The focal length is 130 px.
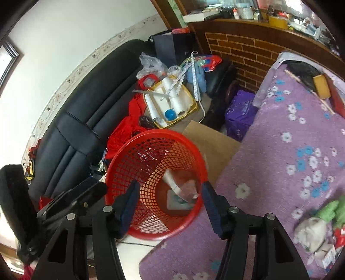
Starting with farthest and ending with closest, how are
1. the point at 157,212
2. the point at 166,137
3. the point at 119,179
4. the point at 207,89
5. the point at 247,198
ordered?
the point at 207,89, the point at 157,212, the point at 119,179, the point at 166,137, the point at 247,198

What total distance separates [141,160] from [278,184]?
29.9 cm

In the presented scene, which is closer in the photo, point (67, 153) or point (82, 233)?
point (82, 233)

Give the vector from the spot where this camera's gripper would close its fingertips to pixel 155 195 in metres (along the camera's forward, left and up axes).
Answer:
(0.251, 0.046, -0.105)

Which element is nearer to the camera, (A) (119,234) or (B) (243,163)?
(A) (119,234)

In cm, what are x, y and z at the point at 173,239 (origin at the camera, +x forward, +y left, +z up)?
(19.1, -0.5, -15.7)

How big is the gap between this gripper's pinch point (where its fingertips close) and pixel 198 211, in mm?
79

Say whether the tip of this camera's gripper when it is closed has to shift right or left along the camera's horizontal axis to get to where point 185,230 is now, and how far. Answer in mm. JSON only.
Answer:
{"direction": "right", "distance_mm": 25}

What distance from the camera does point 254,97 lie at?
465mm

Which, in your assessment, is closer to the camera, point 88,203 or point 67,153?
point 88,203

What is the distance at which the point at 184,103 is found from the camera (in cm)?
65.4

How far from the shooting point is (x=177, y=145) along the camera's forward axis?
27.0cm

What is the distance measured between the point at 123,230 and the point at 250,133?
0.255 meters

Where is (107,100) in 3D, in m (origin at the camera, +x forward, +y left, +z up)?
(0.851, 0.461, 0.358)

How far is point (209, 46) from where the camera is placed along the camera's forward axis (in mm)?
761

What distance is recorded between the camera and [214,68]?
2.249 feet

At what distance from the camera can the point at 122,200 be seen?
8.8 centimetres

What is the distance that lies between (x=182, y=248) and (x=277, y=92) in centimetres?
39.1

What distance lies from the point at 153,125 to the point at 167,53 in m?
0.562

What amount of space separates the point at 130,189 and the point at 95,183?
6.9cm

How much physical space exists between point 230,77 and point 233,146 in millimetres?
662

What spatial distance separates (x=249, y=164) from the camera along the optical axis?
19.7 centimetres

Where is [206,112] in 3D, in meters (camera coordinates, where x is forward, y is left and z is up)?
(0.653, -0.189, 0.187)

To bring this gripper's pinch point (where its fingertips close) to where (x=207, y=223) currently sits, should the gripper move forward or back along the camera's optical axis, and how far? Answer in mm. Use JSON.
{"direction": "forward", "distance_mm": 52}

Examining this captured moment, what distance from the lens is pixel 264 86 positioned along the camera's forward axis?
1.237ft

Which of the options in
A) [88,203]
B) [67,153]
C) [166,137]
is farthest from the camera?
[67,153]

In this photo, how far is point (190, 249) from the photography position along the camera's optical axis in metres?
0.168
